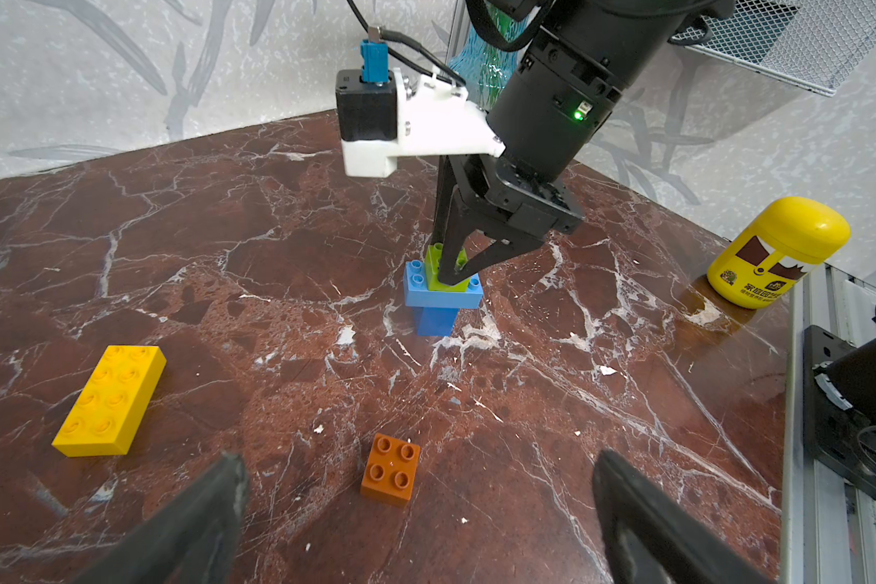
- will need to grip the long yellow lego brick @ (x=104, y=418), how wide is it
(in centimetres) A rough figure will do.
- Roughly 4 centimetres.
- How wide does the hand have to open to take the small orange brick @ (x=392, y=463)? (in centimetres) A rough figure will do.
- 3 centimetres
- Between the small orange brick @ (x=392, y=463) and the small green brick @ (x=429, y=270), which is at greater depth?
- The small green brick, I'd say.
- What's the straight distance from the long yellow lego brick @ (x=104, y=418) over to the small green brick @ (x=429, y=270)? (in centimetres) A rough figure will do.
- Just about 23 centimetres.
